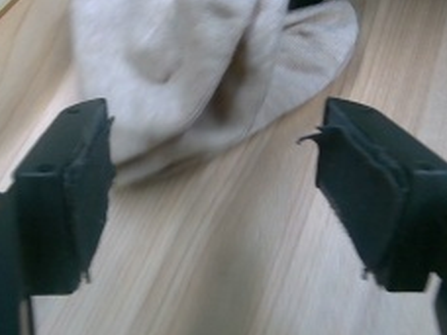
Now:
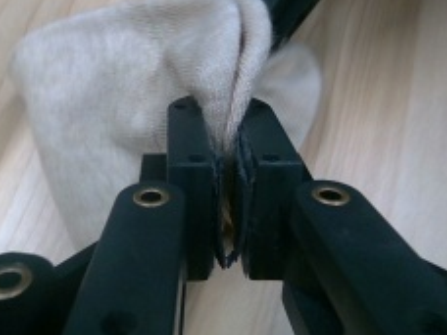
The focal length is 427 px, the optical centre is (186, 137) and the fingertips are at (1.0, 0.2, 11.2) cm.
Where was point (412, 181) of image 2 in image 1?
[437, 114]
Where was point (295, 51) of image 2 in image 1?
[337, 4]
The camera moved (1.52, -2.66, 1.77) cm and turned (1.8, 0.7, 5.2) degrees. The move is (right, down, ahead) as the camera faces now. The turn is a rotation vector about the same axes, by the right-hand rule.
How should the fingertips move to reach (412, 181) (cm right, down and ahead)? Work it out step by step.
Match in image 1: (437, 114)
Lens distortion: small
With the camera's turn undone = (437, 114) rotated by (-1.8, -0.7, -5.2) degrees = (427, 105)
Parallax in y = 105 − 181 = -76 px
Pixels from centre = 105 − 137 = -32 px
Depth = (focal length × move down − pixels from centre × move ahead) / parallax = (427 × (-2.66) − (-32) × 1.77) / (-76) = (-1135.82 − (-56.64)) / (-76) = -1079.18 / (-76) = 14.2 cm
Right of the camera = (x − centre x) × depth / focal length = (412 − 186) × 14.2 / 427 = 7.5 cm
Down from the camera = (y − centre y) × depth / focal length = (181 − 137) × 14.2 / 427 = 1.5 cm
From the fingertips = (right, down, depth) − fingertips = (7.5, 1.5, 14.2) − (1.0, 0.2, 11.2) = (6.5, 1.3, 3.0) cm
Is that point where the fingertips would close? no
